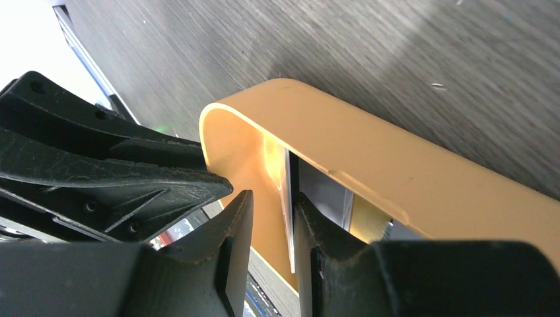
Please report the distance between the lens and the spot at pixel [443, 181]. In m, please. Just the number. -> 0.082
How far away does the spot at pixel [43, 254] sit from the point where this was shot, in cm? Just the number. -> 3.3
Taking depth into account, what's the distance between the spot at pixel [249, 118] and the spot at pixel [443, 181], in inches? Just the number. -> 2.6
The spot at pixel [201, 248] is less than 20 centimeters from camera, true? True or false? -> true
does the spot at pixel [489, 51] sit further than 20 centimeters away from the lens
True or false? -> false
